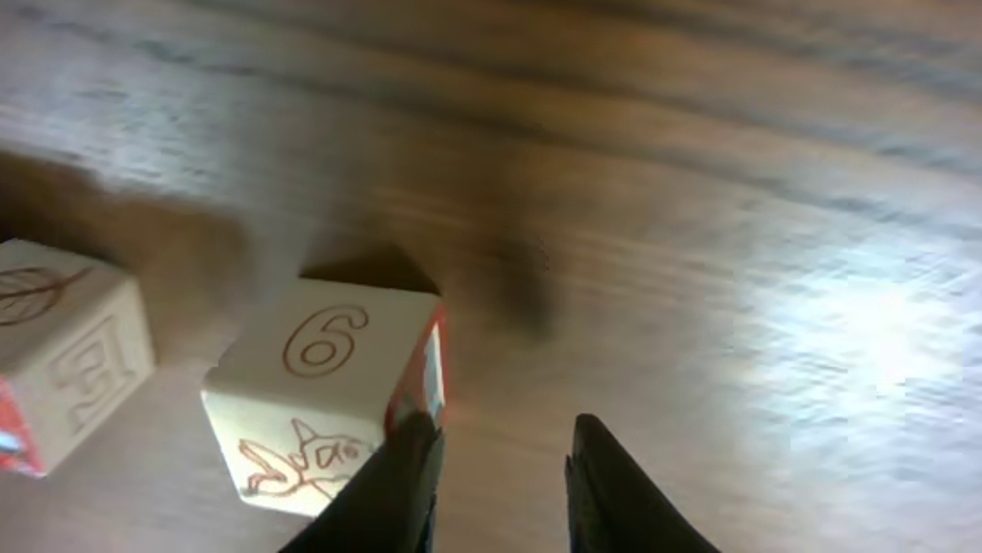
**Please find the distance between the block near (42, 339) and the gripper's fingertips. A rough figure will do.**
8 centimetres

